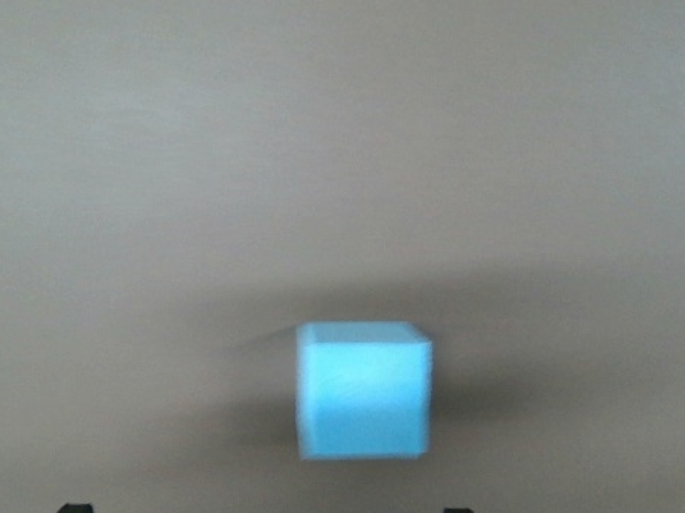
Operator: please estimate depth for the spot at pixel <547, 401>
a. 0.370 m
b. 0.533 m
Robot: a
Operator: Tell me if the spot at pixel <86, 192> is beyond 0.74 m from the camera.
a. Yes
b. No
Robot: b
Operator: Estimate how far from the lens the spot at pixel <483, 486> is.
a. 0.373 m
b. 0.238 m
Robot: a
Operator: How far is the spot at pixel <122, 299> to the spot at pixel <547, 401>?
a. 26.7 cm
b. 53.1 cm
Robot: a
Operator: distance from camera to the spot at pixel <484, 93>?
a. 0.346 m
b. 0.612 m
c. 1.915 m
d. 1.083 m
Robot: a
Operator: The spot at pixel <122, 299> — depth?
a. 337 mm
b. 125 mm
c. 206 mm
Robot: a
